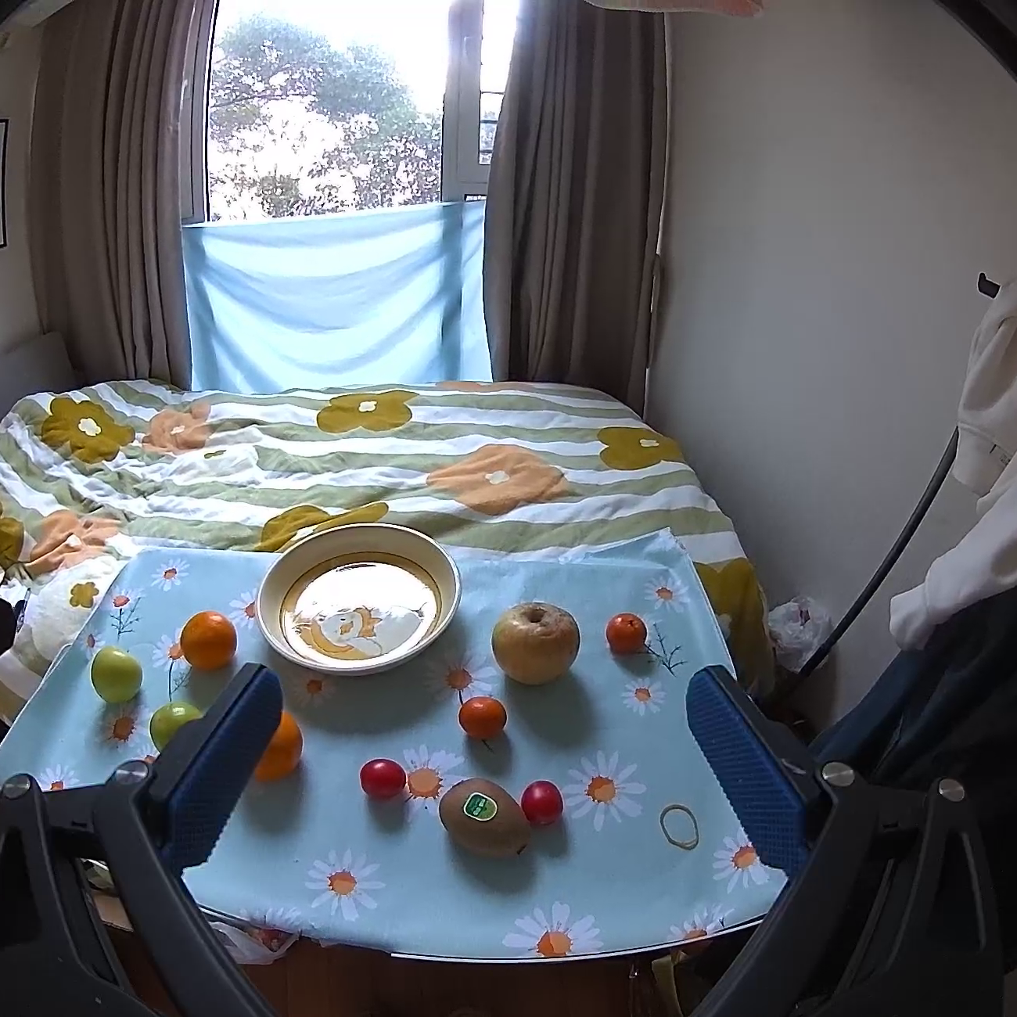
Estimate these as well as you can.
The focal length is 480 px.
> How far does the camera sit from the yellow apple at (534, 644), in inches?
roughly 14.4 inches
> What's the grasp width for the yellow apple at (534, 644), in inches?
roughly 2.8 inches
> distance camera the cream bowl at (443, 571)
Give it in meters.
roughly 0.477 meters
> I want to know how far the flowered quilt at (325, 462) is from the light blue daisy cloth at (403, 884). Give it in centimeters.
roughly 93.2 centimeters
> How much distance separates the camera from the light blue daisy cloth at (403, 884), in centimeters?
roughly 25.7 centimeters
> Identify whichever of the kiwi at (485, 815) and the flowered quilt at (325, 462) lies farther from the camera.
the flowered quilt
